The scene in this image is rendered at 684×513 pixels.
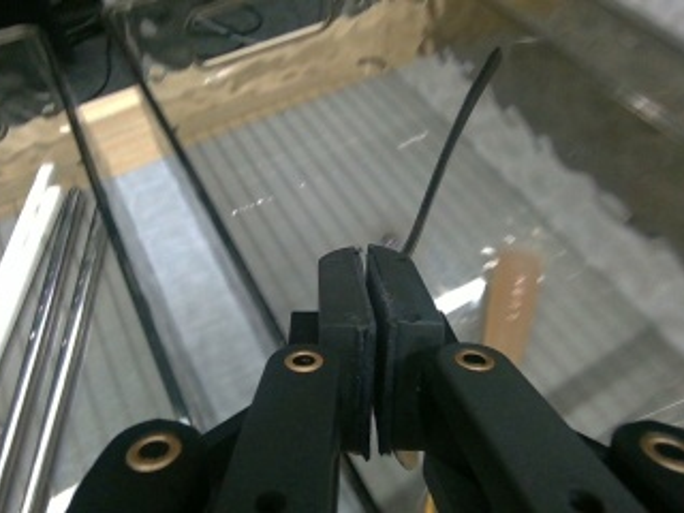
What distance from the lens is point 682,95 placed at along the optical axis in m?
0.18

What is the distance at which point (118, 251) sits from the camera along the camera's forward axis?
0.21 metres

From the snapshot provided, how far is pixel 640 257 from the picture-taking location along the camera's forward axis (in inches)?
7.90

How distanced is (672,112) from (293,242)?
16.1 cm

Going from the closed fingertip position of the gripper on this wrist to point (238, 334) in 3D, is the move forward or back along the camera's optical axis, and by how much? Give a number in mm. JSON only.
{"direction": "forward", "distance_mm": 82}

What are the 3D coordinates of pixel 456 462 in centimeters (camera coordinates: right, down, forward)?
(1.6, 3.0, 6.7)

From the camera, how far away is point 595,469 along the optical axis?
52mm

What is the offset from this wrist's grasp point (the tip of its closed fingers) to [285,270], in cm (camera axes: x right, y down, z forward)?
(-3.0, -0.1, 10.0)

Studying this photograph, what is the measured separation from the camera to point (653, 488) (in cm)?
5.3

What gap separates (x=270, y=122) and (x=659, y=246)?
0.20m

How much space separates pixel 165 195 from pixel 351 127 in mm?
109

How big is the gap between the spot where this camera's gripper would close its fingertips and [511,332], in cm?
11.2

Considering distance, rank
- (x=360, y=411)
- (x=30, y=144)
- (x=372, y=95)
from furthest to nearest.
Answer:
(x=372, y=95) → (x=30, y=144) → (x=360, y=411)

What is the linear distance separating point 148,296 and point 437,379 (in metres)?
0.17

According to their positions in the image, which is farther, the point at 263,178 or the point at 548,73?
the point at 263,178

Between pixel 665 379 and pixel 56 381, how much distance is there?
0.24 m

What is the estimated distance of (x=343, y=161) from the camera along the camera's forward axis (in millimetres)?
249

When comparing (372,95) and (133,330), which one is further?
(372,95)

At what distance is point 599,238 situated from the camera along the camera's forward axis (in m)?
0.22

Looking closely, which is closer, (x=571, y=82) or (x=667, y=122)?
(x=667, y=122)

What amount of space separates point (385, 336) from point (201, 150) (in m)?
0.20

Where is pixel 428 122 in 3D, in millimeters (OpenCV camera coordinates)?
(49, -76, 266)

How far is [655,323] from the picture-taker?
0.668 ft

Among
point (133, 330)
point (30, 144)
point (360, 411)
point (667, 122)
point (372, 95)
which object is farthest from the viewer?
point (372, 95)

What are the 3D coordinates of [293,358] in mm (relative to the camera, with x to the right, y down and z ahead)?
(-8, 16, 73)

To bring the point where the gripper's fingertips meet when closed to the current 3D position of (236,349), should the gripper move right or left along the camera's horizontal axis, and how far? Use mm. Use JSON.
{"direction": "left", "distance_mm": 48}

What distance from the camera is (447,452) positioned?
70mm
